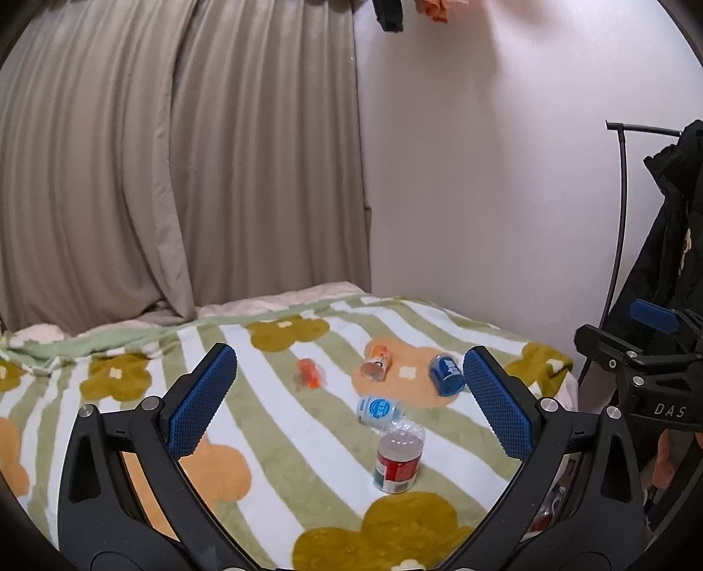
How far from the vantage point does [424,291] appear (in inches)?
45.03

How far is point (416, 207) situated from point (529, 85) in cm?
69.2

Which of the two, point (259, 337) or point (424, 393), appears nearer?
point (424, 393)

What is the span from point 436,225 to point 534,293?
47.3 centimetres

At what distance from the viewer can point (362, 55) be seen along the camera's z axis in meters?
1.16

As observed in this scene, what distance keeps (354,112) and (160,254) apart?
1.13 meters

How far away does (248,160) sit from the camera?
103.5 centimetres

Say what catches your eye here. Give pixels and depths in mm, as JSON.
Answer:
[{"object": "small orange cup", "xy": [310, 374], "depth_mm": 588}, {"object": "red label", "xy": [398, 457], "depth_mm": 278}, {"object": "light blue cup", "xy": [378, 410], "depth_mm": 428}, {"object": "orange-print cup", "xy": [377, 363], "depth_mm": 576}, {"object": "striped flower blanket", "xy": [281, 444], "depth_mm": 387}, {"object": "dark blue cup", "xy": [446, 374], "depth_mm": 495}]

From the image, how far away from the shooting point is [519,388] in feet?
0.24

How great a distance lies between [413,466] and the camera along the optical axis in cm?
28.2

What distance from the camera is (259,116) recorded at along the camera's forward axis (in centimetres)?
101.2

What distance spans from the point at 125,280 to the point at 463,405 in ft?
3.65

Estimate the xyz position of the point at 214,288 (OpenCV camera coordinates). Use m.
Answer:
(-0.583, 0.078, 1.057)

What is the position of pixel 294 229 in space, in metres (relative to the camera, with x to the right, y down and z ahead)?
(-0.263, -0.190, 1.229)

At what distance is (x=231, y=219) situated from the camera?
1.07 meters

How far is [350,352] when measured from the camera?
0.66 meters

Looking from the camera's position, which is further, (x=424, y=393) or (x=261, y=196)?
(x=261, y=196)
